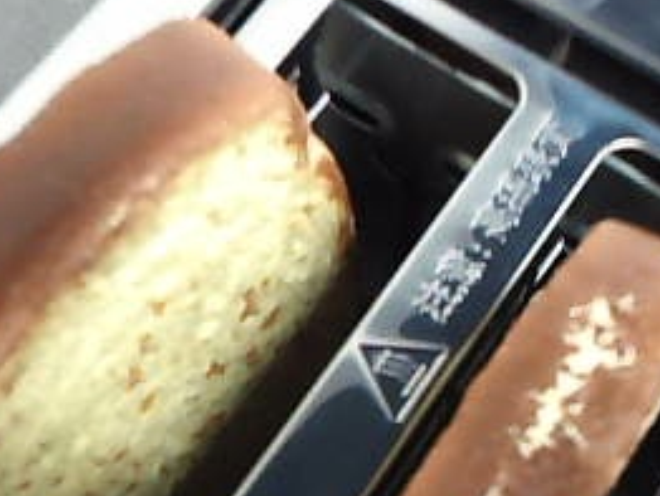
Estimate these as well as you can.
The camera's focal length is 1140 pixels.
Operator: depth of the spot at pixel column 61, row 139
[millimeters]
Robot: 139 mm.
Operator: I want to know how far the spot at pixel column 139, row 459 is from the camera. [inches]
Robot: 6.9 in.
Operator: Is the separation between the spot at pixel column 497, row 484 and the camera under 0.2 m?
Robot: Yes.
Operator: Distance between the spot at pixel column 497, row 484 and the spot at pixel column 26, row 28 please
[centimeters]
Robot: 32.9 cm.
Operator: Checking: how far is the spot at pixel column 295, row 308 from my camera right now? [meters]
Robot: 0.193 m.
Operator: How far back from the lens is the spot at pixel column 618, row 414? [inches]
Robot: 4.9 in.
